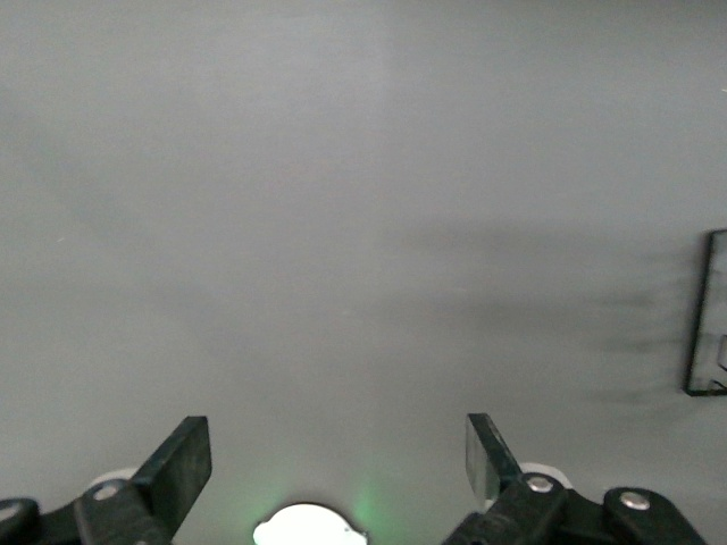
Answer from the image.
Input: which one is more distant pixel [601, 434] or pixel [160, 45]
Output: It would be pixel [601, 434].
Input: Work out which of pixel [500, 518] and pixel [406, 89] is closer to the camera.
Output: Should be pixel [500, 518].
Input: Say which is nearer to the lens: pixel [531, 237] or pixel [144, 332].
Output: That would be pixel [531, 237].
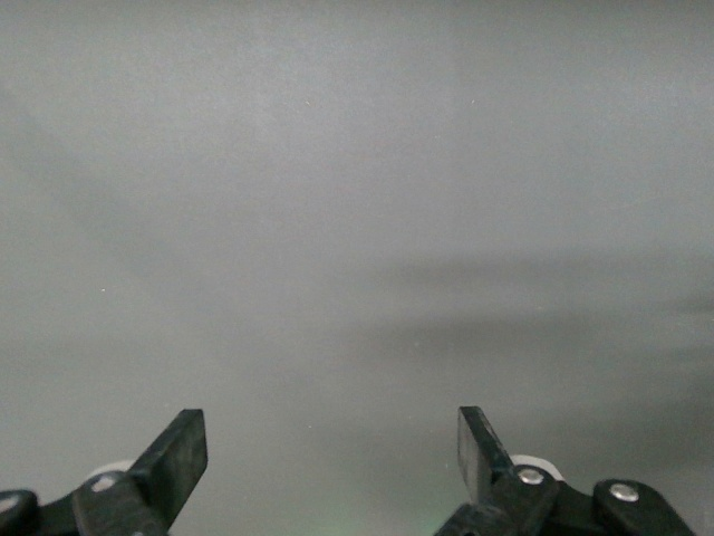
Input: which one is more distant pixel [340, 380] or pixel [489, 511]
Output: It would be pixel [340, 380].
